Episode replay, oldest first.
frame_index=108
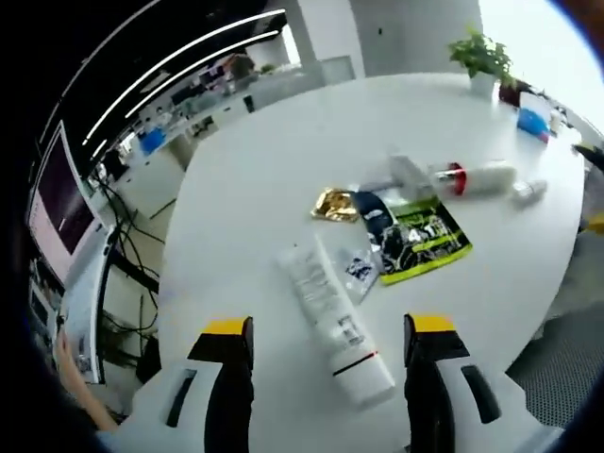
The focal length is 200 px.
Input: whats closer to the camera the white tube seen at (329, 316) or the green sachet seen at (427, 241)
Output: white tube
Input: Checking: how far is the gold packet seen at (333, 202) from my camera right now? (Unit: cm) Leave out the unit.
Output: 27.9
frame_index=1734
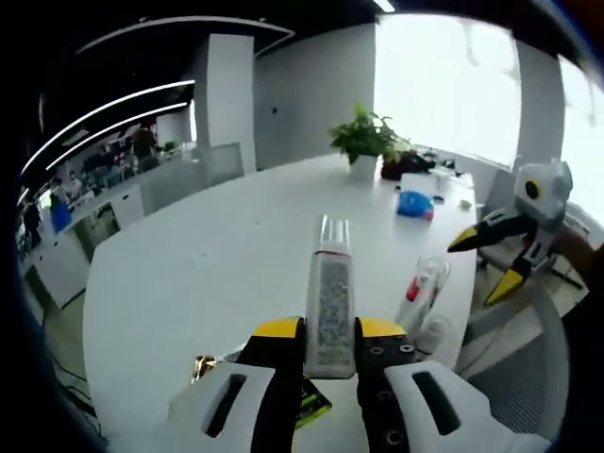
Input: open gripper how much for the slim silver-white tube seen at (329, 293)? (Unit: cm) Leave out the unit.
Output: 2.8
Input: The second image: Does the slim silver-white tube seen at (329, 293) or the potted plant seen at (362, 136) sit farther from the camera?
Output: potted plant
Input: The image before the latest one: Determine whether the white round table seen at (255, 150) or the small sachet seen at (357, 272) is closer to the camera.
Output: small sachet
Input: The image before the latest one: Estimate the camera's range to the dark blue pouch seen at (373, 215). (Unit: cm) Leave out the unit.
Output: 24.5
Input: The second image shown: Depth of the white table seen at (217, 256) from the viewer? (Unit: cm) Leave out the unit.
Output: 45.9
